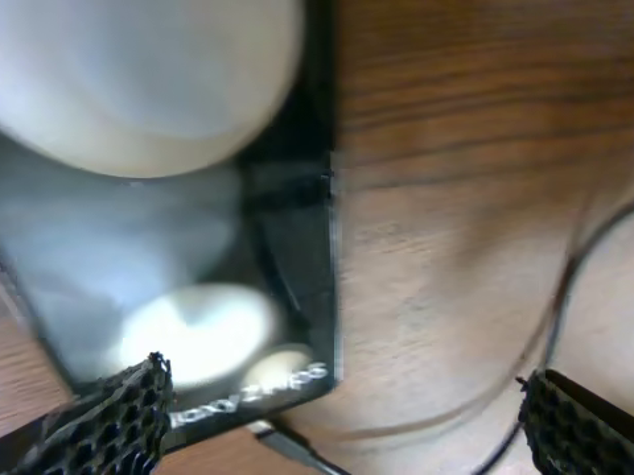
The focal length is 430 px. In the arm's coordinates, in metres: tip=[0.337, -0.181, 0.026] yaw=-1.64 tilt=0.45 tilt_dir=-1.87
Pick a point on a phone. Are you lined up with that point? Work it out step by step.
Phone: pixel (291, 265)
Going straight down, the gripper lands at: (301, 296)
Gap right in the image ≈ -0.002 m
Gap up in the image ≈ 0.012 m
Image right, in the arm's axes = (cos(yaw), sin(yaw)) = (cos(-1.64), sin(-1.64)) = (-0.069, -0.998)
Image up, in the arm's axes = (-sin(yaw), cos(yaw)) = (0.998, -0.069)
Move = gap right × image right + gap up × image up = -0.002 × (-0.069, -0.998) + 0.012 × (0.998, -0.069) = (0.012, 0.001) m
Target = tip + move = (0.337, -0.181) + (0.012, 0.001) = (0.349, -0.180) m
Distance to move = √(0.012² + 0.001²) = 0.012 m
Lined up (within 0.02 m)? 0.012 < 0.02, so yes
